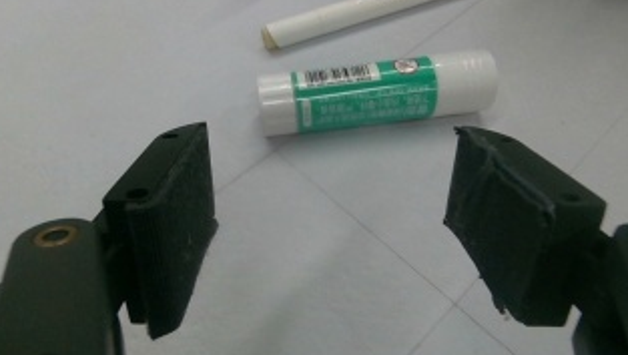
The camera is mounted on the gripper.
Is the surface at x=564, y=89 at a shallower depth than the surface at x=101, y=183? No
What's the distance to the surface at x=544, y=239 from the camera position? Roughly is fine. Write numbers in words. Eight centimetres
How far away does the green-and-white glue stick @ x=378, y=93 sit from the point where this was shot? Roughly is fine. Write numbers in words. Seventeen centimetres
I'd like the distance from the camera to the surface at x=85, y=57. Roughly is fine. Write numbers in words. Twenty-two centimetres
